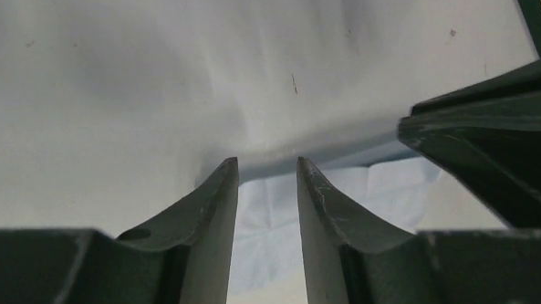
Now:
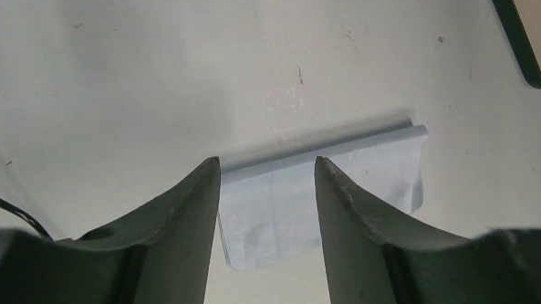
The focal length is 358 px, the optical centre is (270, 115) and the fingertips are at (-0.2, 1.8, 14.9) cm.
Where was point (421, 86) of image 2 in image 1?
[429, 86]
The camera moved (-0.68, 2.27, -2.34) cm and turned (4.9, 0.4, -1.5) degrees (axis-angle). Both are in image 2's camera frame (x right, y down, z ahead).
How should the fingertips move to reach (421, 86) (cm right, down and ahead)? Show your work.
Same point in image 1: (429, 86)
Lens distortion: small
With the camera's turn undone = (429, 86) rotated by (-4.9, -0.4, 1.5) degrees = (426, 121)
Disparity in y = 121 - 86 = 35 px
Pixels from centre = 121 - 115 = 6 px
Depth = (focal length * move down - pixels from centre * move ahead) / disparity = (358 * 2.27 - 6 * (-2.34)) / 35 = (812.66 - (-14.04)) / 35 = 826.7 / 35 = 23.6 cm
Right of the camera = (x - centre x) * depth / focal length = (421 - 270) * 23.6 / 358 = 10.0 cm
Down from the camera = (y - centre y) * depth / focal length = (86 - 115) * 23.6 / 358 = -1.9 cm
Offset = (right, down, depth) - fingertips = (10.0, -1.9, 23.6) - (-0.2, 1.8, 14.9) = (10.2, -3.7, 8.7) cm
Would closing now pinch that exact spot? no
